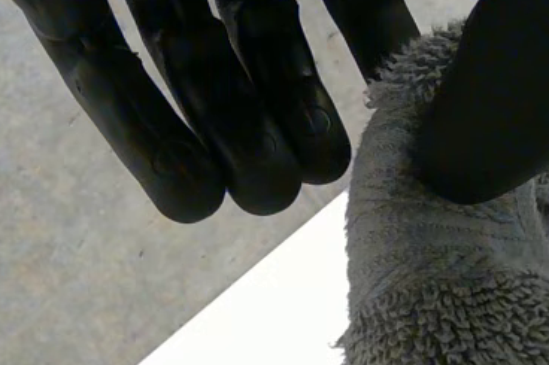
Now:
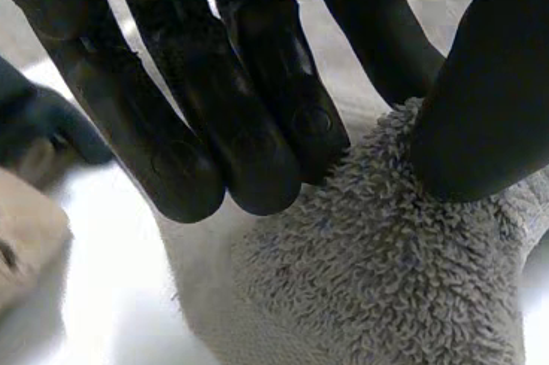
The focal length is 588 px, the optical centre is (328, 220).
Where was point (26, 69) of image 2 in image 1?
[163, 340]
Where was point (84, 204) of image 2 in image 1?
out of view
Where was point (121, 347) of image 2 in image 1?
out of view
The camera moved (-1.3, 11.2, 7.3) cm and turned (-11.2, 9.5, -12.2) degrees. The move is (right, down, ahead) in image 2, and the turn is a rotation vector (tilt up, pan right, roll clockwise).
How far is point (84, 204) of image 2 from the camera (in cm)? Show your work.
Match in image 1: out of view, so can't triangulate
Estimated depth ≈ 28.5 cm
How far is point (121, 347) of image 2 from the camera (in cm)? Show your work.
Match in image 1: out of view, so can't triangulate
Estimated depth ≈ 19.7 cm
